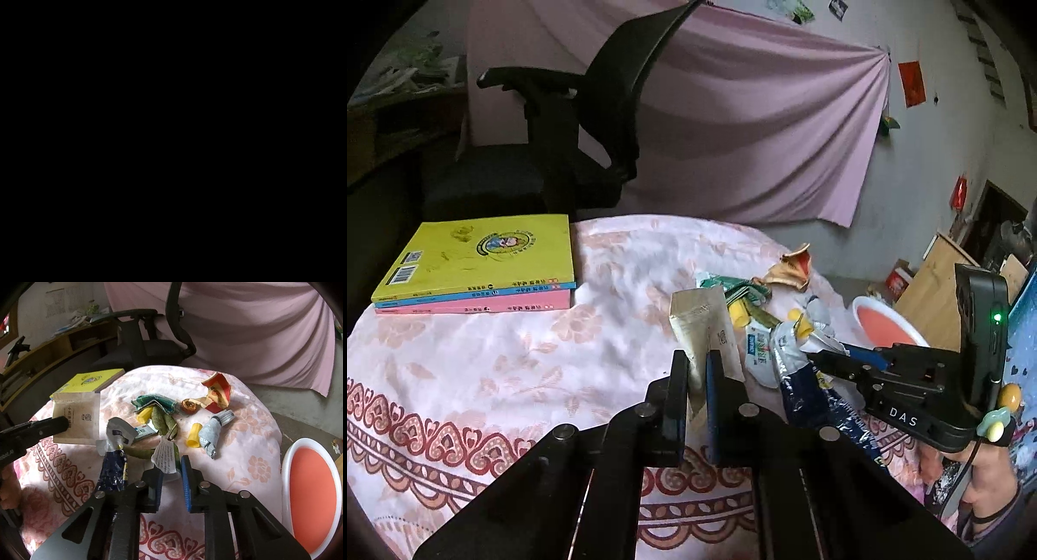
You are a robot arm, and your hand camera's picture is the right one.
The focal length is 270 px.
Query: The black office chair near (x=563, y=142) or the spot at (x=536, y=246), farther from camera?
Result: My answer is the black office chair near (x=563, y=142).
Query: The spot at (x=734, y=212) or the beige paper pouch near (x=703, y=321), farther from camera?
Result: My answer is the spot at (x=734, y=212).
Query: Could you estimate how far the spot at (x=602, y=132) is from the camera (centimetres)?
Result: The spot at (x=602, y=132) sits about 57.1cm away.
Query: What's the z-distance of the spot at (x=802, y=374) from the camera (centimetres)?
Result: Close to 16.1cm.
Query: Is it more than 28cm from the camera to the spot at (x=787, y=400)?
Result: no
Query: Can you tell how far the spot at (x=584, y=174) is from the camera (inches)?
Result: Maybe 19.0in.
